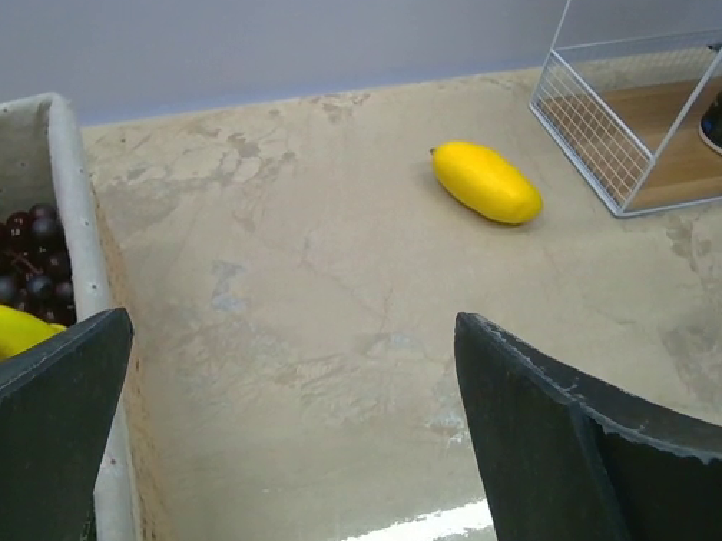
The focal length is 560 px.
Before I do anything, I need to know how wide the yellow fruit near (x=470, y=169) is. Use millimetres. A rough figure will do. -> 60
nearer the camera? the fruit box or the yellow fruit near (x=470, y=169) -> fruit box
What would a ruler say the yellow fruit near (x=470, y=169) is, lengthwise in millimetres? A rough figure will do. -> 116
